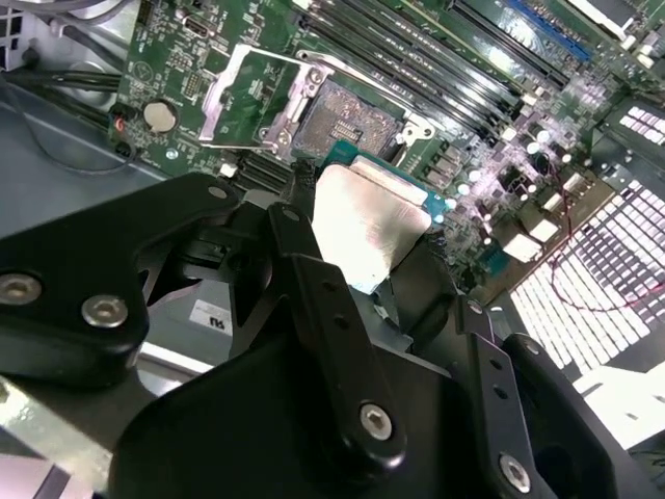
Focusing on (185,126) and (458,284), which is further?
(458,284)

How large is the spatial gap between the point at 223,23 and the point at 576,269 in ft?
0.886

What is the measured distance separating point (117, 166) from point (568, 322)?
1.023ft

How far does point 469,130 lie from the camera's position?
275 millimetres

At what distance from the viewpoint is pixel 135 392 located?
62mm

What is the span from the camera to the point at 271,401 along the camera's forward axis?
6.5 centimetres

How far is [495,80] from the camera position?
25.4 cm

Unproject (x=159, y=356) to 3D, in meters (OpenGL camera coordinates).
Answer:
(-0.078, -0.050, -0.188)

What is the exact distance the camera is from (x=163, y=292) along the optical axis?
0.323ft

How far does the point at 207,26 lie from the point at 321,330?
0.749ft

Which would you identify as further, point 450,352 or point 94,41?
point 94,41

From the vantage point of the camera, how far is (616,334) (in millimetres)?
222

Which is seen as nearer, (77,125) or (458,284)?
(77,125)

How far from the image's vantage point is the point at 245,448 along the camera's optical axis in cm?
5.7

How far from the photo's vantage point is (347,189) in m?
0.140

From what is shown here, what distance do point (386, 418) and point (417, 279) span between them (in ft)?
0.276

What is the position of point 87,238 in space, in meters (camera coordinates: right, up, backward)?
(-0.042, 0.002, -0.071)
